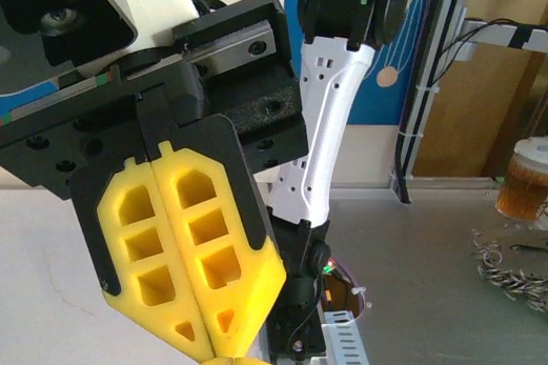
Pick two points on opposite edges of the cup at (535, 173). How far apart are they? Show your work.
Physical size ≈ 14.3 cm
Edges: (520, 220), (547, 138)
Size in the image = sqrt((547 - 520)^2 + (220 - 138)^2) = 86 px
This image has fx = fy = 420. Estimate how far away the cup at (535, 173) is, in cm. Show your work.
Distance from the camera = focal length * physical size / size in the image = 420 * 14.3 / 86 = 69.8 cm
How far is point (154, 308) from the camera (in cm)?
11.5
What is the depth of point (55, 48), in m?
0.091
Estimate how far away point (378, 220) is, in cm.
73.1
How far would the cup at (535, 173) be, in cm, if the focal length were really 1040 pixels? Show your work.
Distance from the camera = focal length * physical size / size in the image = 1040 * 14.3 / 86 = 172.9 cm
